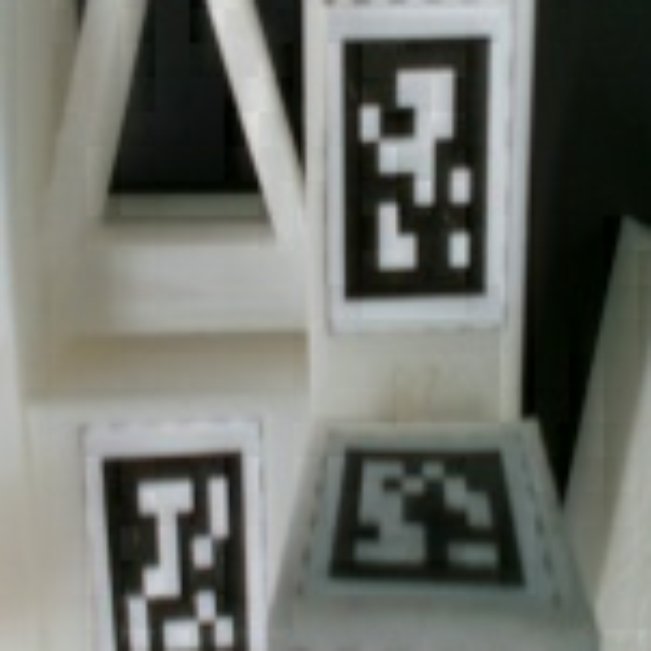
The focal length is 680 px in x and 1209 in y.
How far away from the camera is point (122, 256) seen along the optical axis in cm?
10.4

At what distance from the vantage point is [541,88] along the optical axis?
0.19 meters

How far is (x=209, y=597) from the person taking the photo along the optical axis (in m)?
0.10

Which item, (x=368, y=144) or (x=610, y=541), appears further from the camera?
(x=610, y=541)

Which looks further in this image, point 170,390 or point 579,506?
point 579,506

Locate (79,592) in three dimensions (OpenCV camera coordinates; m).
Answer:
(-0.036, 0.022, 0.103)

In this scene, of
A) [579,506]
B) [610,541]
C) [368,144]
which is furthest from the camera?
[579,506]

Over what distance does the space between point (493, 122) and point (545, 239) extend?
113 mm

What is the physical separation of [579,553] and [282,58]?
11.7 centimetres

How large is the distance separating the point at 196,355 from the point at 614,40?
0.455 ft

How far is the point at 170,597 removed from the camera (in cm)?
10.2

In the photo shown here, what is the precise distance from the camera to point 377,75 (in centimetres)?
9.0

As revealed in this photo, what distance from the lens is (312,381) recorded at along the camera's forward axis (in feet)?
0.32

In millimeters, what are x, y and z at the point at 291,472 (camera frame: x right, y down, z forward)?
(-5, 12, 99)

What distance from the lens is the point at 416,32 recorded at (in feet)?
0.29

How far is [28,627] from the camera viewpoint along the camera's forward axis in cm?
10.3

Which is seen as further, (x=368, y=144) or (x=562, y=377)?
(x=562, y=377)

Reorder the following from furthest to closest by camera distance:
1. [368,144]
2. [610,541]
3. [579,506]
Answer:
[579,506]
[610,541]
[368,144]

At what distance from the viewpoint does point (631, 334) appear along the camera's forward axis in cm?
17.9

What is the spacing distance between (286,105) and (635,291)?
0.327 ft

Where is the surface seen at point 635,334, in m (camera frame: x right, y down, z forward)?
(0.082, 0.001, 0.176)

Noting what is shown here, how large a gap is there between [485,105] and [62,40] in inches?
2.57

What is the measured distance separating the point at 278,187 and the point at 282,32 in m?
0.10
